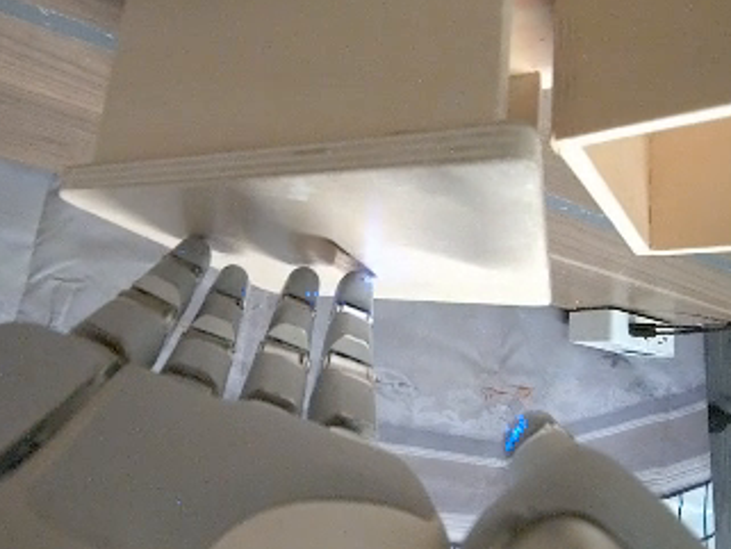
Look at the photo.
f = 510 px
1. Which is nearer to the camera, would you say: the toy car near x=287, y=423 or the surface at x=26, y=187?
The camera can't see the toy car from here.
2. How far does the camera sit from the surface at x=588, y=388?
81 centimetres, roughly.
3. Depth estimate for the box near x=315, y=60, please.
About 12 centimetres from the camera.
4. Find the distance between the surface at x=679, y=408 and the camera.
92 centimetres from the camera.
